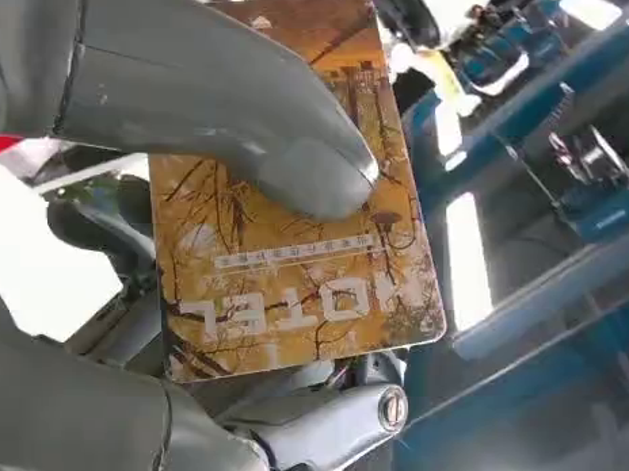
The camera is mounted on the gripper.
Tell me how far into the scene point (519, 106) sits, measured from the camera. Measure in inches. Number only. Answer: 150.5
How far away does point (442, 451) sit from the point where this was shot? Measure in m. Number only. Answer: 2.550
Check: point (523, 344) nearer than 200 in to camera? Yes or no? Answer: yes
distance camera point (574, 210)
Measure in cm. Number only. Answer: 214.8
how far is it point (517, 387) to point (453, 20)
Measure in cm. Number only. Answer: 143.2
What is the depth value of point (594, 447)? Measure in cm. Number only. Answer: 198.0
